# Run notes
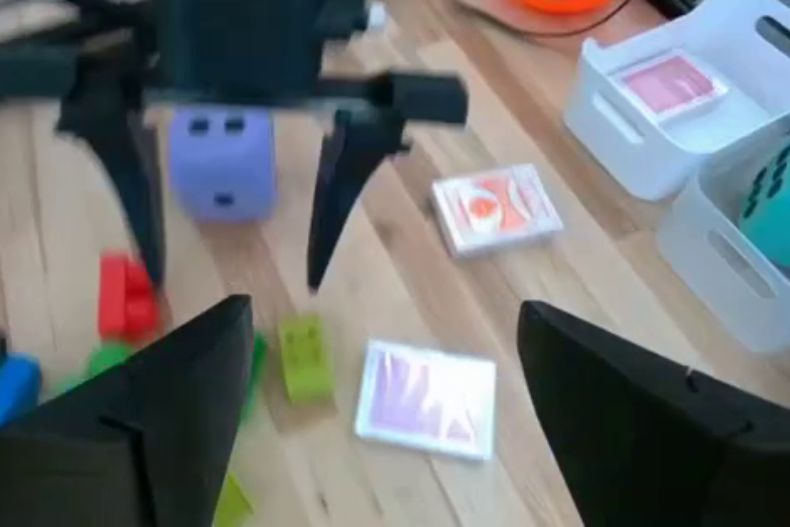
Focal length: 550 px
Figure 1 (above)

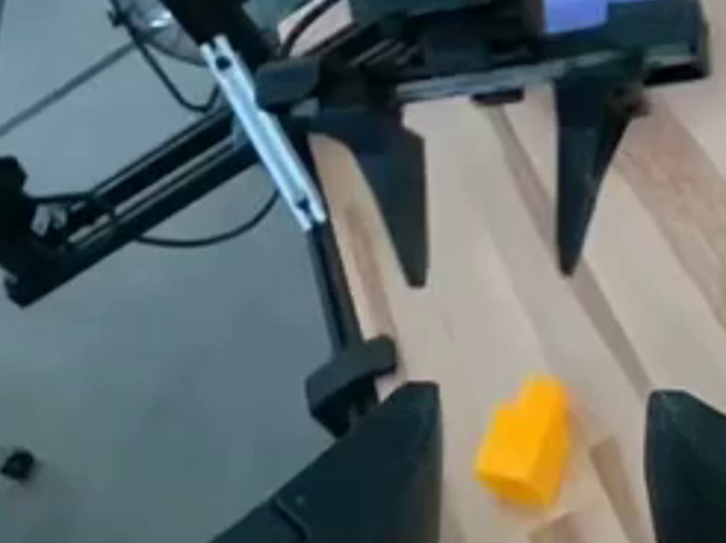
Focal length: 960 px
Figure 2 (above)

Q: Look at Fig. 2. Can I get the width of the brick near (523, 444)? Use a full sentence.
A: A grasp on the brick near (523, 444) requires a jaw opening of about 0.042 m.
